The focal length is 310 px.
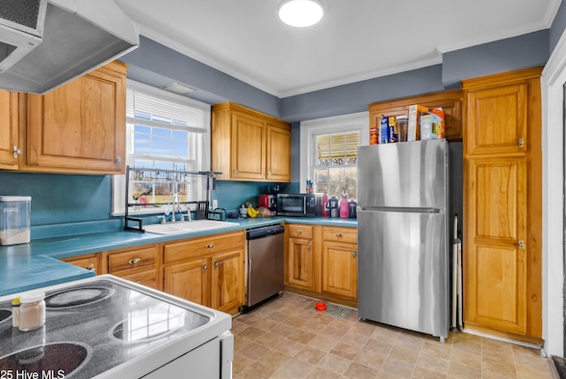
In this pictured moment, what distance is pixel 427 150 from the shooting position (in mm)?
2559

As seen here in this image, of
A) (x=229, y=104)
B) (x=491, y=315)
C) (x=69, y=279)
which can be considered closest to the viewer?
(x=69, y=279)

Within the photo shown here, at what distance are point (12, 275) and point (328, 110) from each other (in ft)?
10.5

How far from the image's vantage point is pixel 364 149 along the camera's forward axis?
289cm

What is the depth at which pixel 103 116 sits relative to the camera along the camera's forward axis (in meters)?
2.24

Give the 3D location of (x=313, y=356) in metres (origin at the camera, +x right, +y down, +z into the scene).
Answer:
(0.23, 1.26, 2.31)

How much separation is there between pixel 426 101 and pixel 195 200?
264cm

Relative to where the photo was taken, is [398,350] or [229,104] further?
[229,104]

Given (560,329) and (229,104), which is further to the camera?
(229,104)

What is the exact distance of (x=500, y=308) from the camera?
99.2 inches

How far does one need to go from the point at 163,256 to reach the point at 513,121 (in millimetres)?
2968

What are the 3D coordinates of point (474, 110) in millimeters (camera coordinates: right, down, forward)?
(1643, -679, 2603)

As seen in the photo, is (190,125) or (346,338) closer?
(346,338)

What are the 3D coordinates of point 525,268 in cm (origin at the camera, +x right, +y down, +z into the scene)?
(193, 63, 242)

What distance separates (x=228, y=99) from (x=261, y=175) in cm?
99

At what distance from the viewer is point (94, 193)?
2474 millimetres

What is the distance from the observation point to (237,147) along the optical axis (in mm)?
3420

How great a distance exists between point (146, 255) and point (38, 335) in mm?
1486

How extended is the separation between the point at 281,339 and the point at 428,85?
2.71 meters

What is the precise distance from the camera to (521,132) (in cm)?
242

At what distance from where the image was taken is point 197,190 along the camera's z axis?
11.1 ft

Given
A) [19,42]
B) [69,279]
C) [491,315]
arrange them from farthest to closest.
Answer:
1. [491,315]
2. [69,279]
3. [19,42]

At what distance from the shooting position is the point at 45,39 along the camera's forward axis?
2.97 feet
